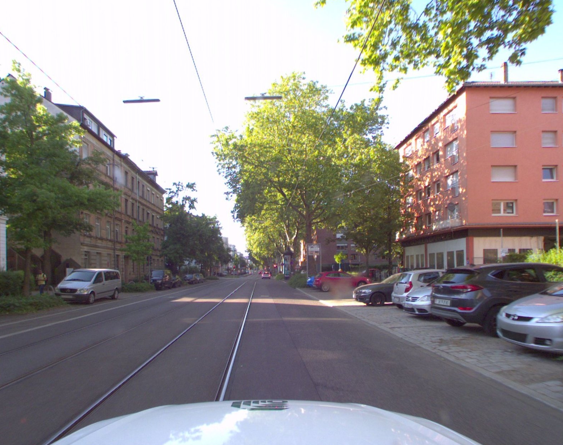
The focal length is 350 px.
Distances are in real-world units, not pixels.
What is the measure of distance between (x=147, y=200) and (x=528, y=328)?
49.5 metres

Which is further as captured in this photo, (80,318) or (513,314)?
(80,318)

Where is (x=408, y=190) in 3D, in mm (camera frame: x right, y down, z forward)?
(11786, -2742, 34470)

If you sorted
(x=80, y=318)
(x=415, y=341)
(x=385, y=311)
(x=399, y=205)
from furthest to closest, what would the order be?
(x=399, y=205)
(x=385, y=311)
(x=80, y=318)
(x=415, y=341)

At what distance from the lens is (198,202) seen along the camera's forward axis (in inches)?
1885

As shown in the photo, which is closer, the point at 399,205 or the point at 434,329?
the point at 434,329

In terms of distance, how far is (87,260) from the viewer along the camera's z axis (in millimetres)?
31139

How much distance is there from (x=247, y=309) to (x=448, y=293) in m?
7.73

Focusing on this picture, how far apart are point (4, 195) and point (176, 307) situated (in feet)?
31.9

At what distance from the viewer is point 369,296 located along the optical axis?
49.5ft

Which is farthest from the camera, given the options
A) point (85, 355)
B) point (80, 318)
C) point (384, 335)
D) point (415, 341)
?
point (80, 318)

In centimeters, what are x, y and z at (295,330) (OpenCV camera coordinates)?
(33, 274, 858)

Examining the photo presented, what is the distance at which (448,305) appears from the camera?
8.39m

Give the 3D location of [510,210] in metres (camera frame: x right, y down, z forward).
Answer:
(20.65, -0.84, 33.73)

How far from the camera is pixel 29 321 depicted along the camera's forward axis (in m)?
10.8

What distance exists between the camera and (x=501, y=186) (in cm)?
3050

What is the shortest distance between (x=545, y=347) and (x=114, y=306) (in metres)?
15.9

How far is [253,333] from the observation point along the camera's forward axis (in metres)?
8.18

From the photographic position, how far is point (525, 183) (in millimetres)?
30761

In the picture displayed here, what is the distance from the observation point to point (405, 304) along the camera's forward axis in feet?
36.6

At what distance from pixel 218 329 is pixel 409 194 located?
3684 cm

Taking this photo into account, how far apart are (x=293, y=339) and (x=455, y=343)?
132 inches

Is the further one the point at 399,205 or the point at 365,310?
the point at 399,205
